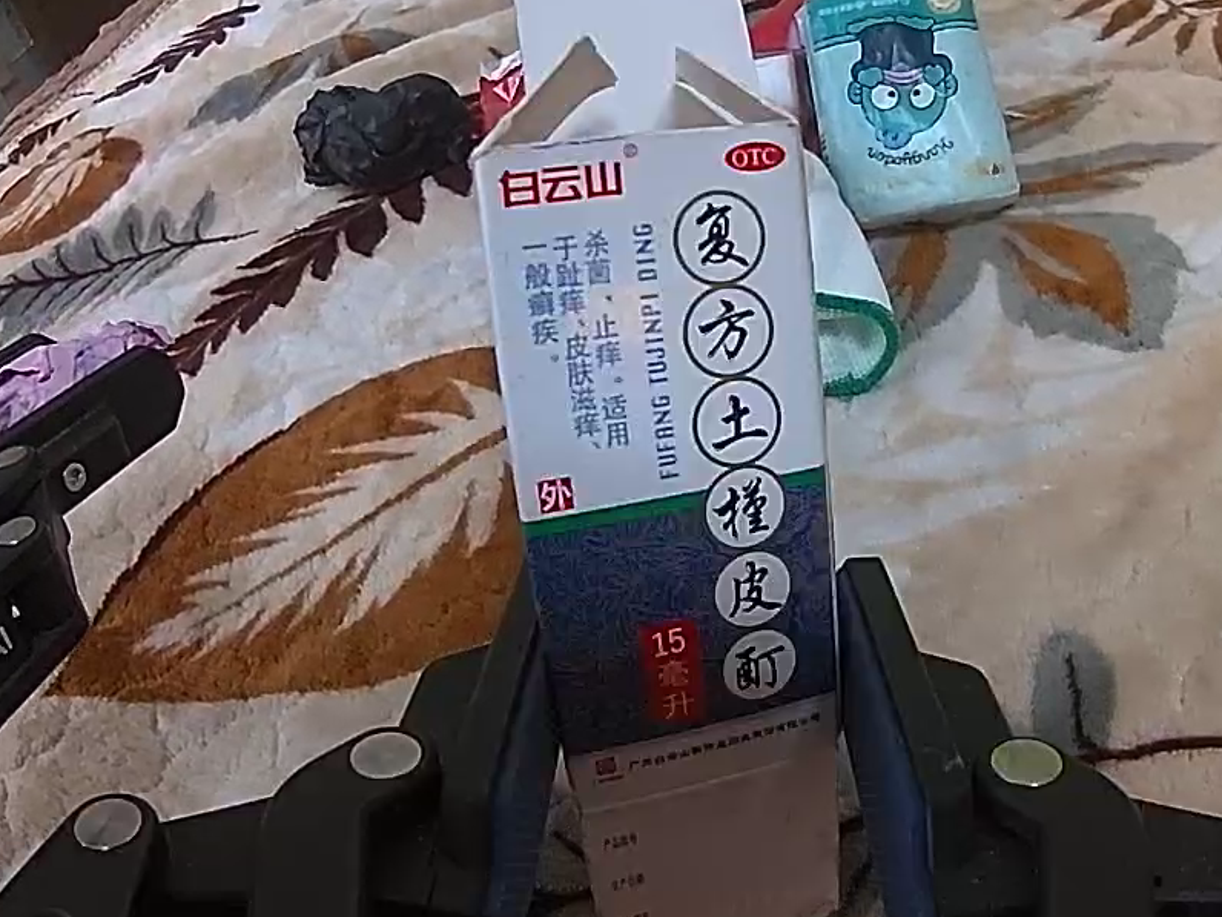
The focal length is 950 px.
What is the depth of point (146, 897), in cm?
5.8
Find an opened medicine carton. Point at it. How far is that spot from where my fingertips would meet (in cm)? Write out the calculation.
Where the fingertips would meet: pixel (703, 588), depth: about 12.9 cm
Opened medicine carton: pixel (667, 406), depth: about 10.0 cm
Ahead = object depth - fingertip depth = 10.0 - 12.9 = -2.9 cm
Right of the fingertips: about -0.4 cm
Down from the fingertips: about -2.8 cm
Total distance = sqrt(ahead^2 + right^2 + down^2) = sqrt((-2.9)^2 + (-0.4)^2 + (-2.8)^2) = 4.1 cm
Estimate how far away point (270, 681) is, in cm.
19.8
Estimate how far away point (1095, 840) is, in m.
0.066
